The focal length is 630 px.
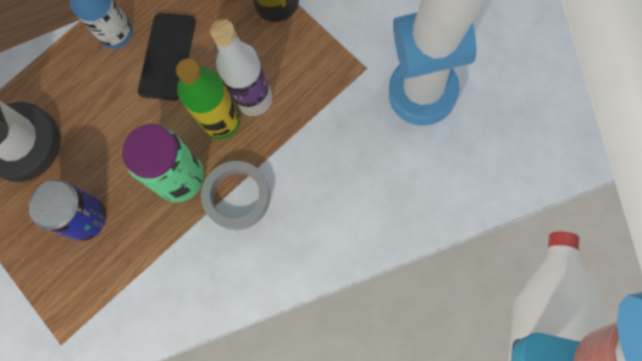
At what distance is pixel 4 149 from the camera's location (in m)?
0.939

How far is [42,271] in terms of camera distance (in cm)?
97.1

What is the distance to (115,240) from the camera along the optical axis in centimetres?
97.4

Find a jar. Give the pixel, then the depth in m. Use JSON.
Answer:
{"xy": [162, 162], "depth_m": 0.843}

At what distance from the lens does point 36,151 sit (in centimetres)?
98.5

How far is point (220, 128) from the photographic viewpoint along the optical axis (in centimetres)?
95.9

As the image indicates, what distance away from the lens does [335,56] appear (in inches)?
40.37

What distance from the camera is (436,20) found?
2.200 feet

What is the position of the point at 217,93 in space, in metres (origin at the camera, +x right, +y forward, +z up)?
(-0.144, 0.872, 0.121)

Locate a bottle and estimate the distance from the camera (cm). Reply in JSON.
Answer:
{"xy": [98, 11], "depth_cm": 95.3}

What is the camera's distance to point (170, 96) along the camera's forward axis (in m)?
1.021

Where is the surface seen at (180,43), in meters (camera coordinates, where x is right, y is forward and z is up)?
(-0.237, 1.044, 0.230)
